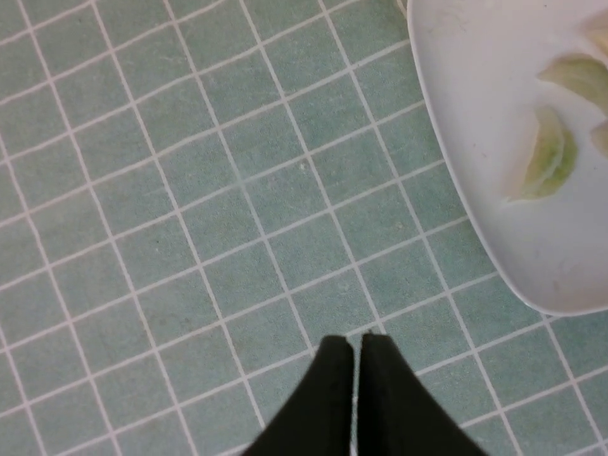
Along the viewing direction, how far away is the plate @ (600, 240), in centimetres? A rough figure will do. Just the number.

34

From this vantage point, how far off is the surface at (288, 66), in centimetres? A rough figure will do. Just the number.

38

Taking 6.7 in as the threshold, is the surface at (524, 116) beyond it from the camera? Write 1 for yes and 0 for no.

1

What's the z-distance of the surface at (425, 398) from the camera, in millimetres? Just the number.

88

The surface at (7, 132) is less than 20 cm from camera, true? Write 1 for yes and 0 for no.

0

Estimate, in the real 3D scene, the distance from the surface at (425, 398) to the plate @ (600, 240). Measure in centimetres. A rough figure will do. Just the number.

30

